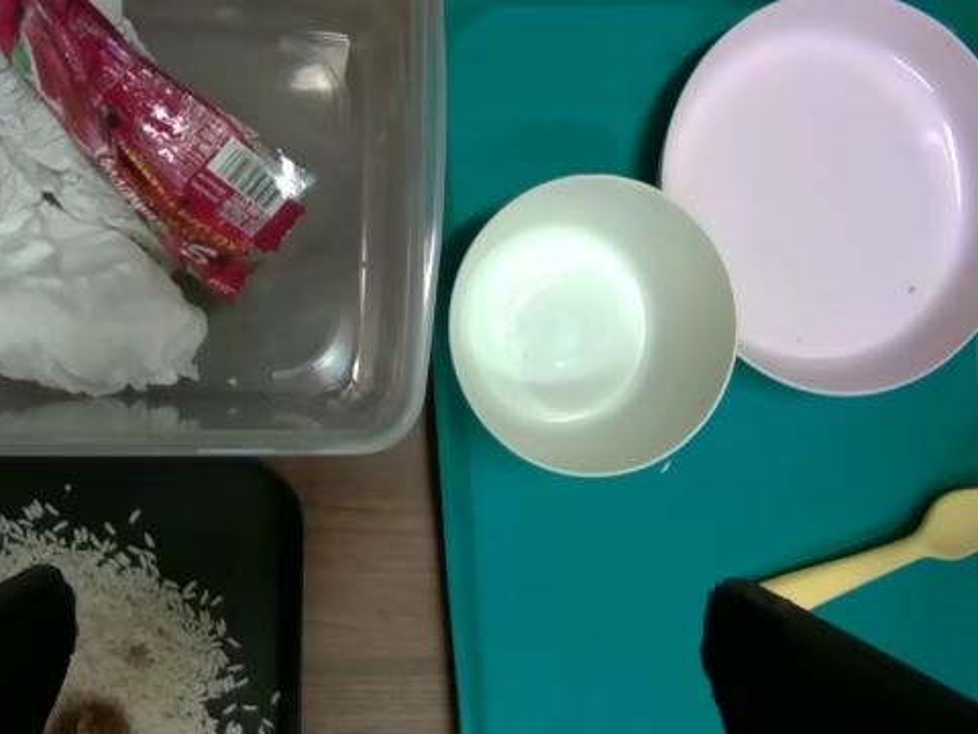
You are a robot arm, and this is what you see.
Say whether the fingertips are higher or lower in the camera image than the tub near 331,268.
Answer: lower
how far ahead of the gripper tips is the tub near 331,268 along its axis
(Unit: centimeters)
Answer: about 21.2 cm
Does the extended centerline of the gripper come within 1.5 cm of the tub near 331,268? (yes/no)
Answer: no
